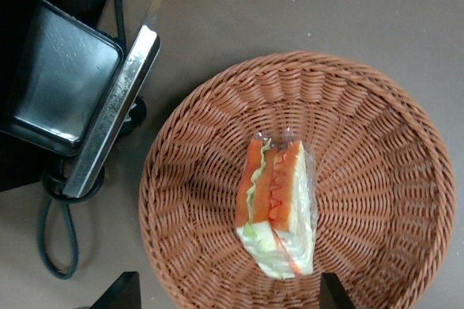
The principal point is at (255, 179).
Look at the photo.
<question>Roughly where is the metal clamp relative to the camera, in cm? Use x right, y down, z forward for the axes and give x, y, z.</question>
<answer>(-11.6, -5.3, 24.5)</answer>
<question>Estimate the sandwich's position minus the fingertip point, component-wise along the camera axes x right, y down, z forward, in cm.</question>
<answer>(2.7, -3.3, 4.9)</answer>
